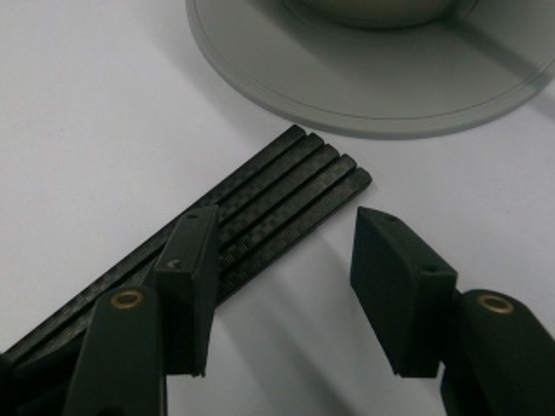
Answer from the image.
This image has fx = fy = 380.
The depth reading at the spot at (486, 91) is 138 mm.
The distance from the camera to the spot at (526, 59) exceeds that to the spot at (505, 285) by 27 mm.
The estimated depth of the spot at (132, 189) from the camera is 127 mm.
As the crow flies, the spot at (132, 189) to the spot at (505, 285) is 121 mm.
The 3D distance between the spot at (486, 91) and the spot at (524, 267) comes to 63 mm.
